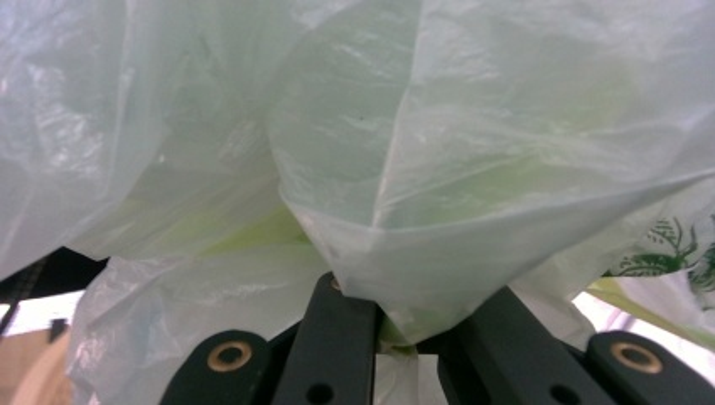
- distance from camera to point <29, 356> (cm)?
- 50.8 centimeters
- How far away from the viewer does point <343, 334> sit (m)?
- 0.061 meters
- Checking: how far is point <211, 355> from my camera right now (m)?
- 0.055 meters
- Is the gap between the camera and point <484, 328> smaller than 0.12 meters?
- yep
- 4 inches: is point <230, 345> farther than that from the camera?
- nope
